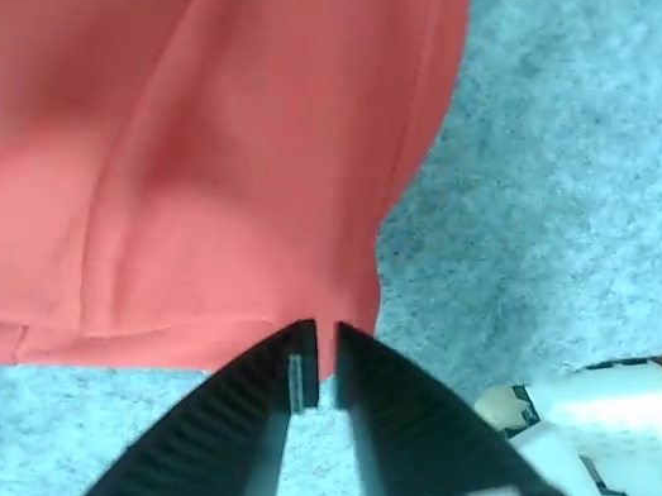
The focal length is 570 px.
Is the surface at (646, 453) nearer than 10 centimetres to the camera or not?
no
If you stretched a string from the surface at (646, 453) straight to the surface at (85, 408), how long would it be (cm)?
around 21.4 centimetres
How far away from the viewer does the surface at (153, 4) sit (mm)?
around 119 millimetres
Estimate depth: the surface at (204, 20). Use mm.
around 122 millimetres
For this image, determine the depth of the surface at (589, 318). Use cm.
around 19.7 centimetres
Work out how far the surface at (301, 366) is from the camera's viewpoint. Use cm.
around 12.1 centimetres
